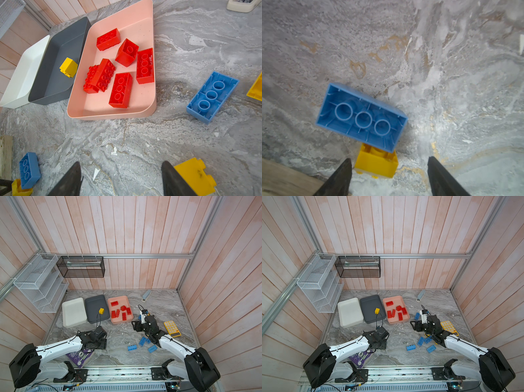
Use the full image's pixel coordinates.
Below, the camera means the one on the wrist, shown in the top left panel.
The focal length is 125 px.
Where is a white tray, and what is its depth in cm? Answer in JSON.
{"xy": [28, 65], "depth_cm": 57.1}
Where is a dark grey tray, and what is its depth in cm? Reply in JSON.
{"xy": [59, 45], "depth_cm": 49.9}
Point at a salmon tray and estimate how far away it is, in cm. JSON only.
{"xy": [115, 116], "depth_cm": 21.4}
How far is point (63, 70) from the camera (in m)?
0.347
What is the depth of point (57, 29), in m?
0.611
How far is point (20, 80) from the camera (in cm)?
52.7
